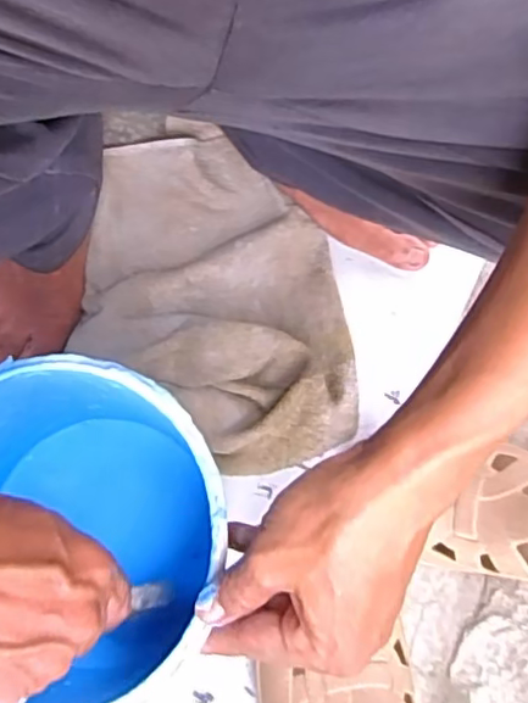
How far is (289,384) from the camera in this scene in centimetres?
55.6

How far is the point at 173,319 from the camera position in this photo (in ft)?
1.828

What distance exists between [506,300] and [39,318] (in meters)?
0.358

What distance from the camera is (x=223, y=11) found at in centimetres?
32.1

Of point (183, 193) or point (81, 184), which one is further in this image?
point (183, 193)

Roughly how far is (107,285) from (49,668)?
11.93 inches

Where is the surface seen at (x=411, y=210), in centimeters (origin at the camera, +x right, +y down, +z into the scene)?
(9.6, -9.4, 47.4)

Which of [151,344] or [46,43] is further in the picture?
[151,344]

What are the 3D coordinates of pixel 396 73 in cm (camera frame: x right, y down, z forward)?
(6.4, -13.5, 34.2)

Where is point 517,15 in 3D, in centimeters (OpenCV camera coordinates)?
(11.7, -15.7, 33.1)

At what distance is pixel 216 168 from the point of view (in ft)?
1.914

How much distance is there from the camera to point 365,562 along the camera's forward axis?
30.4 cm

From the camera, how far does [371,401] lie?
0.577m

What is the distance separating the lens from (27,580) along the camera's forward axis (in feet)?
1.007

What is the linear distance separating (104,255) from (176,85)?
214 mm

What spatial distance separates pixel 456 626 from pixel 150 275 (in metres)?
0.338

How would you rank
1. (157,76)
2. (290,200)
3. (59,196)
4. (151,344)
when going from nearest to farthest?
(157,76) < (59,196) < (151,344) < (290,200)

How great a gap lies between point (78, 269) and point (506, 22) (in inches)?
13.67

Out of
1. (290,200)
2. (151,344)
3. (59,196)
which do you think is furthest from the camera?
(290,200)

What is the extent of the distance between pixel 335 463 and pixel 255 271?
0.953 feet

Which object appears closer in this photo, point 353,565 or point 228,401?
point 353,565

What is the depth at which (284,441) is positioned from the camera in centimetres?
55.1

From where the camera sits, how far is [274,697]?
0.487 meters
